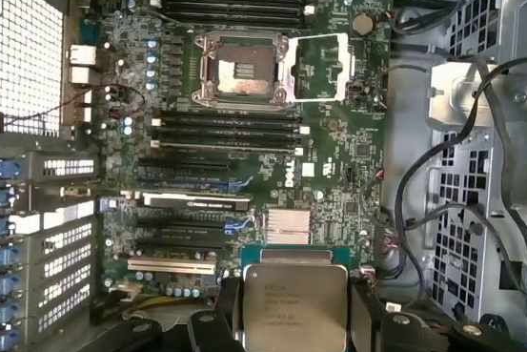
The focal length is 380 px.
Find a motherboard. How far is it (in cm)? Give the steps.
Location: (236, 123)
Edge pixels: (87, 132), (382, 145)
Apparent size = sqrt((382 - 87)**2 + (145 - 132)**2) = 295 px
True size ~ 29.7 cm
Distance = focal length * true size / apparent size = 380 * 29.7 / 295 = 38.3 cm
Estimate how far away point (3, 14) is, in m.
0.262
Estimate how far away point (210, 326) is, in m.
0.108
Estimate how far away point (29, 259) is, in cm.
27.6
